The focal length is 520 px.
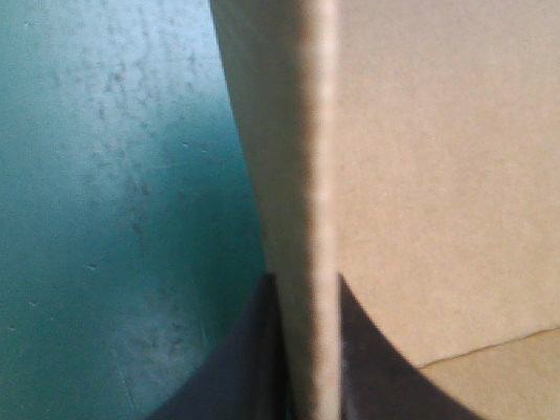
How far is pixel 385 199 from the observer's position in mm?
180

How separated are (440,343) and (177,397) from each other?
0.507 ft

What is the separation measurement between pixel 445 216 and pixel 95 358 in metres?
0.181

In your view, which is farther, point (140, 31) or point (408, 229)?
point (140, 31)

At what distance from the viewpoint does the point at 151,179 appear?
27.2 centimetres

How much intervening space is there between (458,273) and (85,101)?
0.196 meters

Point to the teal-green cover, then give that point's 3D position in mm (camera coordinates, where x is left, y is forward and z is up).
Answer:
(92, 213), at (93, 263, -1)

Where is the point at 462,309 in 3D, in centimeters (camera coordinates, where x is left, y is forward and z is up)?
(-7.0, 20.1, -3.8)

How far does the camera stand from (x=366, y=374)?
0.255ft

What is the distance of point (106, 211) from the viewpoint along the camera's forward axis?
26.5 cm

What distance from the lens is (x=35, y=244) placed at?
256 millimetres

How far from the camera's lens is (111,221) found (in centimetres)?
26.6

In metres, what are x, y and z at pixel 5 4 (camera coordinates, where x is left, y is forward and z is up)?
(0.134, 0.255, 0.101)

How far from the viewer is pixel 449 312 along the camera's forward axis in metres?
0.200

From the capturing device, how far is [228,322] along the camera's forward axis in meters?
0.281

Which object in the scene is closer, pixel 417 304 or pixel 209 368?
pixel 209 368

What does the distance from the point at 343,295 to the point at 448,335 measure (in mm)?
117
